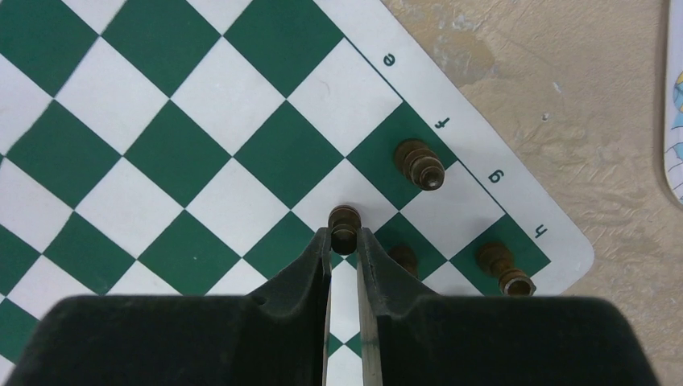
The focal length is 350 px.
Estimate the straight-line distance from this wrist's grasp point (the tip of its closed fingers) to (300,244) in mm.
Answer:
35

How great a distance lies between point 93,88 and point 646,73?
9.61 inches

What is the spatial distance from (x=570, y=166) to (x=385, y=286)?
0.13m

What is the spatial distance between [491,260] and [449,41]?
4.00 inches

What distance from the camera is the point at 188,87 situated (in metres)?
0.15

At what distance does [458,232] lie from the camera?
0.567ft

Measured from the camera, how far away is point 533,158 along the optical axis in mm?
163

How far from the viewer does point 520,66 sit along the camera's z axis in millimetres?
151

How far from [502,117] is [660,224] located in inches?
3.94

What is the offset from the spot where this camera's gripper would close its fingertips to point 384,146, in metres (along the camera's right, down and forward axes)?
(0.018, -0.039, 0.011)

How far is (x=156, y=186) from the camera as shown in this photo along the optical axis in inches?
6.57

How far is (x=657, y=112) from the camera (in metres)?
0.16

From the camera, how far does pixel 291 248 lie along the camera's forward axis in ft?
0.58

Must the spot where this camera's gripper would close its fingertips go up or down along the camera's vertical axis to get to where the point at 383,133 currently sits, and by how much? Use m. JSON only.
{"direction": "up", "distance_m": 0.045}

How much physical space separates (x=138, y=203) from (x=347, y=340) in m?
0.13

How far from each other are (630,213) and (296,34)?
0.18 meters

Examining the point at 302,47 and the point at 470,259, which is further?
the point at 470,259

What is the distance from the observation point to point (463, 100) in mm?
154

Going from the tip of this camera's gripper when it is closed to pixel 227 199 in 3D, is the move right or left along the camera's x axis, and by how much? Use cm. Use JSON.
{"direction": "left", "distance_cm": 5.6}

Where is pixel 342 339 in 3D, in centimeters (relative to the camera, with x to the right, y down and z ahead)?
(-0.3, 7.8, 19.2)

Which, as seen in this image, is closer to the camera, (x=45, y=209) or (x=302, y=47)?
(x=302, y=47)

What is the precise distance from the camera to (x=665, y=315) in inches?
7.38

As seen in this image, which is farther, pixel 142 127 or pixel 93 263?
pixel 93 263

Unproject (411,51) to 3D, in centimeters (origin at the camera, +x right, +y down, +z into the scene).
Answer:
(2.7, -6.3, 14.9)

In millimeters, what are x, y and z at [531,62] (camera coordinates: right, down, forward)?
(80, -59, 150)
